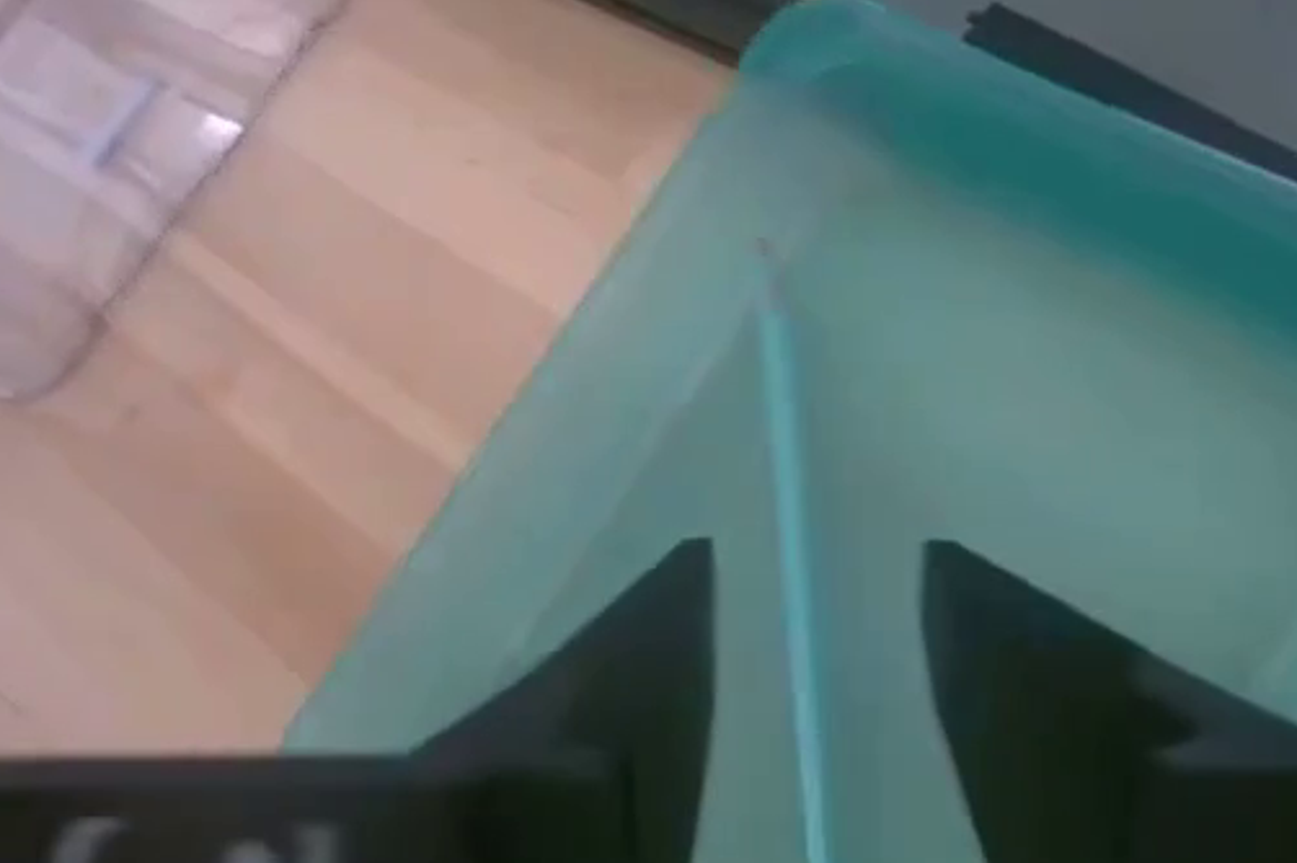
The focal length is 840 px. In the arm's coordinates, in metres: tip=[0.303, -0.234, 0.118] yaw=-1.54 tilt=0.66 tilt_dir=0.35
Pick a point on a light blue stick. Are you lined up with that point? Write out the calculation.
Light blue stick: pixel (786, 481)
Going straight down, the gripper lands at: (887, 638)
Error right in the image ≈ -0.026 m
Error up in the image ≈ 0.043 m
Image right, in the arm's axes = (cos(yaw), sin(yaw)) = (cos(-1.54), sin(-1.54)) = (0.031, -1.000)
Image up, in the arm's axes = (-sin(yaw), cos(yaw)) = (1.000, 0.031)
Move = error right × image right + error up × image up = -0.026 × (0.031, -1.000) + 0.043 × (1.000, 0.031) = (0.042, 0.027) m
Target = tip + move = (0.303, -0.234) + (0.042, 0.027) = (0.345, -0.207) m
Distance to move = √(0.042² + 0.027²) = 0.050 m
Lined up (within 0.02 m)? 0.050 ≥ 0.02, so no
